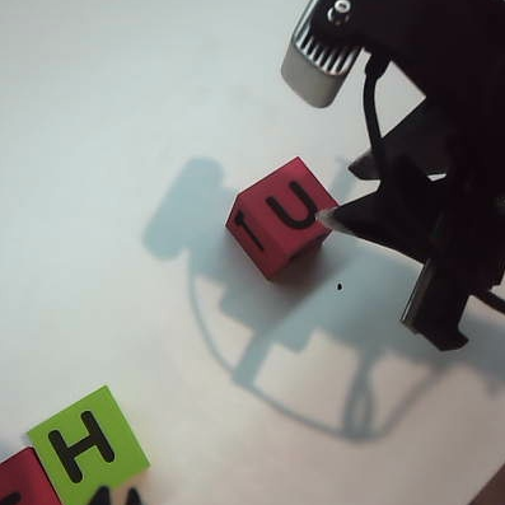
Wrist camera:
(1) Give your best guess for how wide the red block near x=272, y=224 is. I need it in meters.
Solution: approx. 0.066 m
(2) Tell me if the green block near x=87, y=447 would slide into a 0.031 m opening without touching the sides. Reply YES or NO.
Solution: NO
